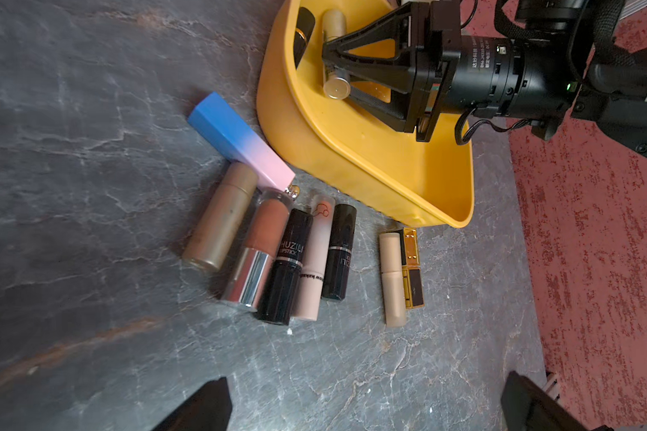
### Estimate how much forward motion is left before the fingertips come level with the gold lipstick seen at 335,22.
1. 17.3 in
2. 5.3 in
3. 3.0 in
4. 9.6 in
4

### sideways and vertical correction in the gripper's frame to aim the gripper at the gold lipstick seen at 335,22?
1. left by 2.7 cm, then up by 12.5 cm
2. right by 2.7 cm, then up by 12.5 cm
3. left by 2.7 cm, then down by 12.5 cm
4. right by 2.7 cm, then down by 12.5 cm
1

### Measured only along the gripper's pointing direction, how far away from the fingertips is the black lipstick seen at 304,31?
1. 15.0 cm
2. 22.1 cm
2

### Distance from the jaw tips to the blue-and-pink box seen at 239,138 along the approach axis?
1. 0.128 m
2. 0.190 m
1

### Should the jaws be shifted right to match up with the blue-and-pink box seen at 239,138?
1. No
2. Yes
1

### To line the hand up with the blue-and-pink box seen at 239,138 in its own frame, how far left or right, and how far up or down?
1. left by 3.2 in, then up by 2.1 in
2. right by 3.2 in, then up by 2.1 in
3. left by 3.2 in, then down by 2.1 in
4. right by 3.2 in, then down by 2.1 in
1

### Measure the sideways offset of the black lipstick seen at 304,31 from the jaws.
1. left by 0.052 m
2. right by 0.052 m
1

